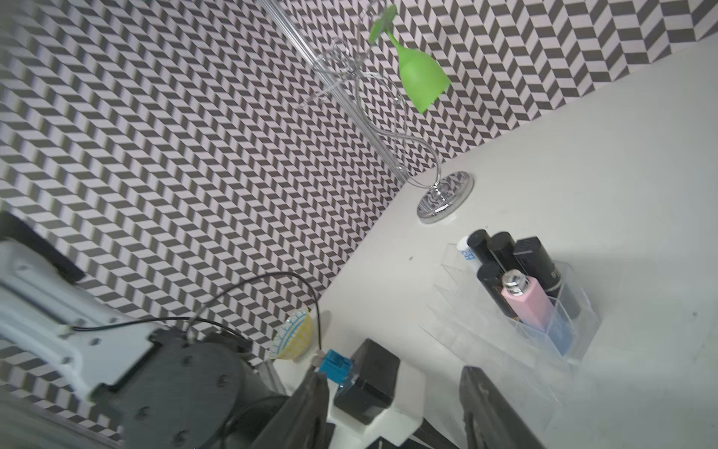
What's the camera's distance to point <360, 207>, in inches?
Seen from the camera, point <360, 207> lies at a depth of 34.5 inches.
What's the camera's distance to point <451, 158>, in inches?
Seen from the camera, point <451, 158> lies at a depth of 30.9 inches.
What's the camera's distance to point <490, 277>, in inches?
Seen from the camera, point <490, 277> lies at a depth of 7.9 inches.
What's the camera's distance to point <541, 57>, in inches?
Seen from the camera, point <541, 57> lies at a depth of 19.3 inches.
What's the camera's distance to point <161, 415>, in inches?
Seen from the camera, point <161, 415> lies at a depth of 5.1 inches.
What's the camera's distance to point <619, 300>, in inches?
Seen from the camera, point <619, 300> lies at a depth of 8.4 inches.
